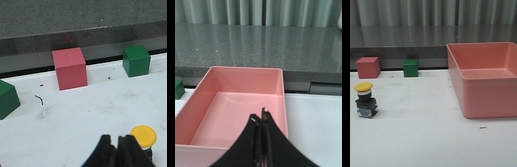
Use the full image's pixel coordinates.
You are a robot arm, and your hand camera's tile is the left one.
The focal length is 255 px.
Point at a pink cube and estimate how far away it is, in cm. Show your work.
Location: (70, 68)
Opposite edges: (67, 48), (74, 87)
Size in pixels = sqrt((74 - 67)^2 + (87 - 48)^2) = 40 px
Real size: about 8.5 cm
Depth = focal length * real size / size in pixels = 255 * 8.5 / 40 = 54.2 cm
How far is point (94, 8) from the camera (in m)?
0.612
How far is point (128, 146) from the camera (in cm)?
10.7
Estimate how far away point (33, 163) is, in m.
0.412
